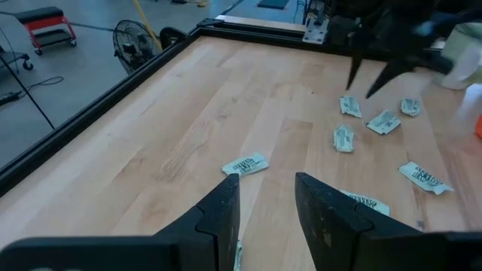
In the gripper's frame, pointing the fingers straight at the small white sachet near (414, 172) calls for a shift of 223 mm right and 101 mm down.
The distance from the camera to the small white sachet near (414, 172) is 329 mm.
